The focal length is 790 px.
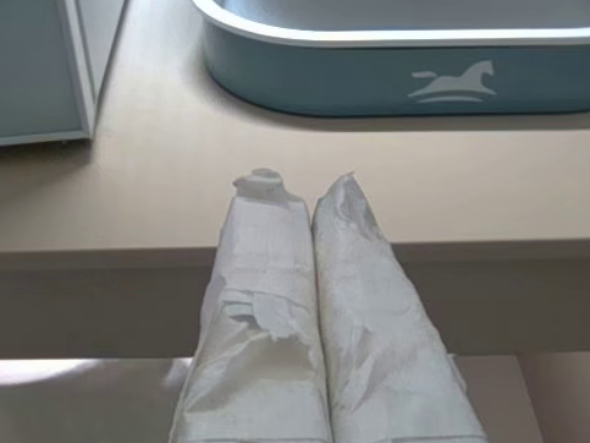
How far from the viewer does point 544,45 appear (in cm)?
52.1

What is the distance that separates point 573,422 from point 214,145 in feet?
1.768

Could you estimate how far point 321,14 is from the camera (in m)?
0.674

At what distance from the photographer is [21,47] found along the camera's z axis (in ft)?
1.536

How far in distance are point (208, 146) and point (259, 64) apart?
0.069 metres

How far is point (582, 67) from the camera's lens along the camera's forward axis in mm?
533

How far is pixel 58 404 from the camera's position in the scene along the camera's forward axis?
708 millimetres

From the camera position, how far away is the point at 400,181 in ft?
1.613

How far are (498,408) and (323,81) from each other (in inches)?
23.11

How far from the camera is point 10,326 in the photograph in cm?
47.6

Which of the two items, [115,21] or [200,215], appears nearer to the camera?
[200,215]

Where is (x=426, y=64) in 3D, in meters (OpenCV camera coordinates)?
(0.084, -0.100, 0.526)

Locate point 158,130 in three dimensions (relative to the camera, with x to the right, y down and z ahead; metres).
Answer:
(-0.093, -0.061, 0.534)

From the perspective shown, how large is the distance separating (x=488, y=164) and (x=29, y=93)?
288 mm

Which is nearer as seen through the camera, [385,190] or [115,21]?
[385,190]

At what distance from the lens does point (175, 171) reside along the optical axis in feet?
1.632

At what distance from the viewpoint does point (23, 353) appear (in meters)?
0.494

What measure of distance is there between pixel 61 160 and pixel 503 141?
28.6 centimetres

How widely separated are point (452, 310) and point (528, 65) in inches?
6.66

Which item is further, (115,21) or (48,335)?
(115,21)

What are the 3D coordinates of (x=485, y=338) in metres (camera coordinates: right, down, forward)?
(0.119, 0.074, 0.502)
